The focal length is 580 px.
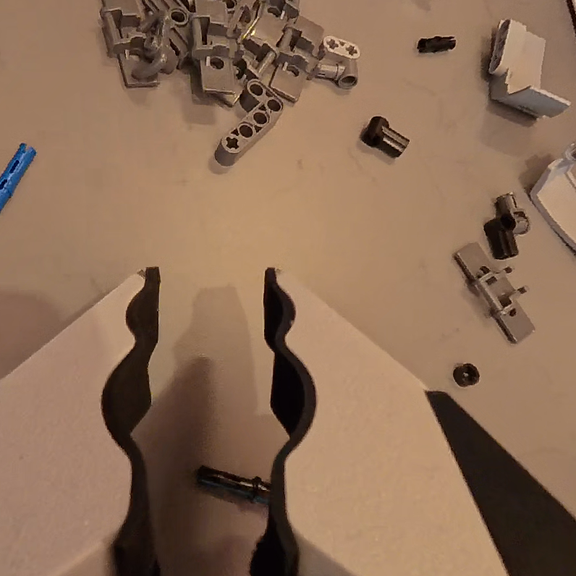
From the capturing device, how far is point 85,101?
0.612 feet

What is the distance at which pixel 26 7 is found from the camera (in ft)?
0.62

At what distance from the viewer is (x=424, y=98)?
0.812 feet

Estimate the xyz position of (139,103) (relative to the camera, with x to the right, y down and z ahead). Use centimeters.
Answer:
(-5.1, -6.1, 19.5)

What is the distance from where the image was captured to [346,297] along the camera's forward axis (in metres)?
0.20

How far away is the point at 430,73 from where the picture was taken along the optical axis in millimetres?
254

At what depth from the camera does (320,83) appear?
22.9 centimetres

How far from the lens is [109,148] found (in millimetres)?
184

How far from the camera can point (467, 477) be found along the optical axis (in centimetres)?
8.1

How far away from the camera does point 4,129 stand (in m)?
0.17
